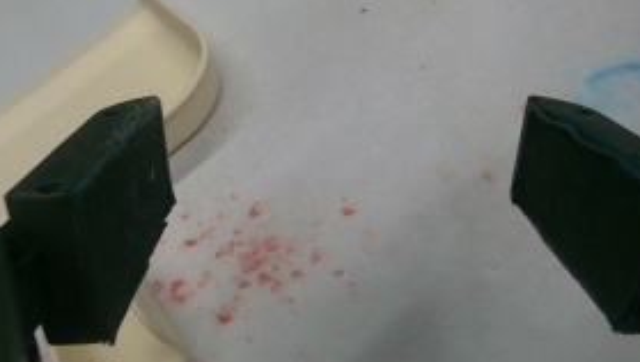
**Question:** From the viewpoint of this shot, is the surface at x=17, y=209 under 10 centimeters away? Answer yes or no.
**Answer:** Yes.

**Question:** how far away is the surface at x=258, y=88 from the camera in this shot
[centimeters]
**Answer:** Roughly 20.2 centimeters.

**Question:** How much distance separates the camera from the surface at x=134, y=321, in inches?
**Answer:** Roughly 6.2 inches.

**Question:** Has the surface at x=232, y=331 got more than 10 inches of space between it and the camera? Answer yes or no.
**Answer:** No.

